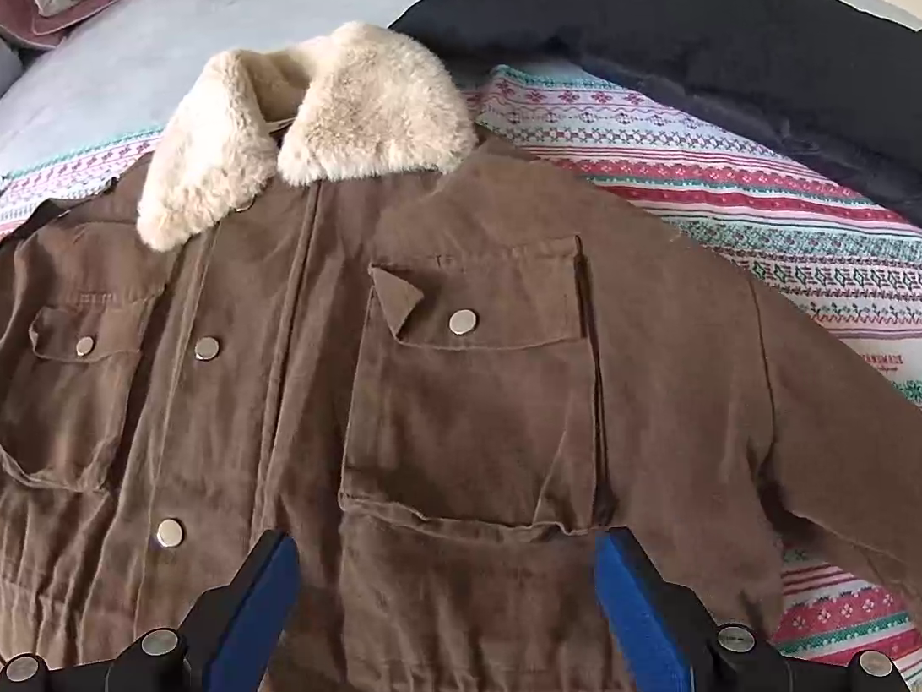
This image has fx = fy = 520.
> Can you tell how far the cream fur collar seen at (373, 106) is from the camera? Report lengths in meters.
Roughly 0.276 meters.
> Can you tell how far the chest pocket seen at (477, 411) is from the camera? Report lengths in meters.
Roughly 0.236 meters.
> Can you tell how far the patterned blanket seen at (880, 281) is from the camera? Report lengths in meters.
Roughly 0.263 meters.
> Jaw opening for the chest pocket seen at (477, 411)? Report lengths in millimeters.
It measures about 114 millimeters.
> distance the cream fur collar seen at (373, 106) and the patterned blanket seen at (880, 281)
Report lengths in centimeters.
The distance is about 35.8 centimeters.
